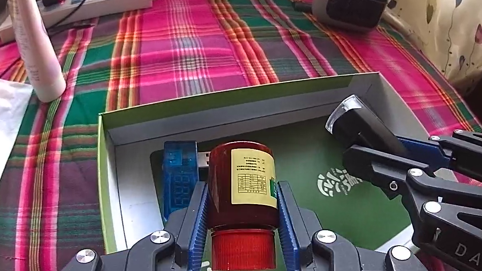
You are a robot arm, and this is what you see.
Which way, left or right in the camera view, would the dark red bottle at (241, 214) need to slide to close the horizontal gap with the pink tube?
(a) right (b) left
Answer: b
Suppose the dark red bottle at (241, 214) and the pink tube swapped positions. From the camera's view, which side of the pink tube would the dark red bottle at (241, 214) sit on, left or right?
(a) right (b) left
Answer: b
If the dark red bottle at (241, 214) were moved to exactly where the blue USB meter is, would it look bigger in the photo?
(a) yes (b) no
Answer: b
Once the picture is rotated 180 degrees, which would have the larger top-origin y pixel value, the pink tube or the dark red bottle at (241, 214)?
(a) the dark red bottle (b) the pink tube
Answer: b
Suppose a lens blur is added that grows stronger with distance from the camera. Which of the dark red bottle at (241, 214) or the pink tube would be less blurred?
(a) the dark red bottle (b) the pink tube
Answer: a
